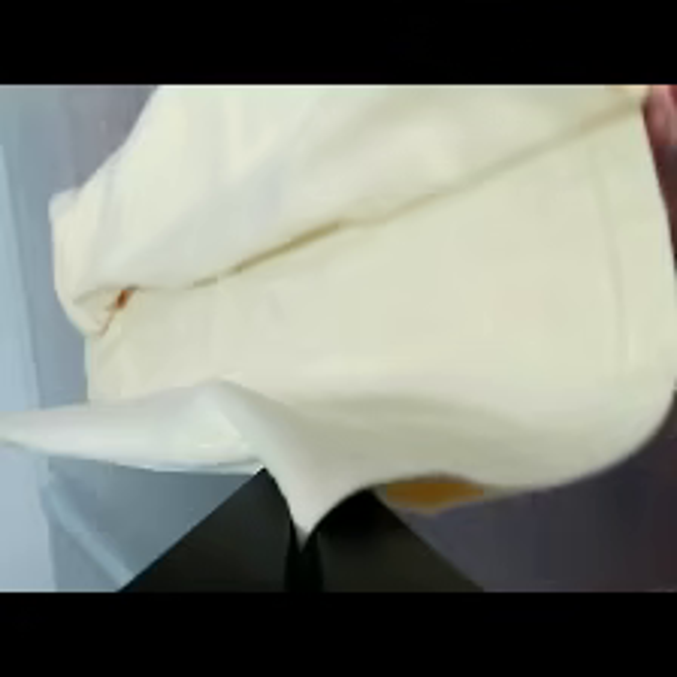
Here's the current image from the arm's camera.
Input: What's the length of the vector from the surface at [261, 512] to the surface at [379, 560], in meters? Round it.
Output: About 0.03 meters, straight-line.
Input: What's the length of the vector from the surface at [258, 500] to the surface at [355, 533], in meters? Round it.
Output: About 0.03 meters, straight-line.
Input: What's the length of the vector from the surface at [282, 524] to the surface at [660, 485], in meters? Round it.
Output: About 0.15 meters, straight-line.
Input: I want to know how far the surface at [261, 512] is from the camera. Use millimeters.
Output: Approximately 151 millimeters.
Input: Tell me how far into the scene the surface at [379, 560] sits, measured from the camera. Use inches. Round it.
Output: The depth is 5 inches.
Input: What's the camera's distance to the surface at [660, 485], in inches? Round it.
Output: Around 9 inches.
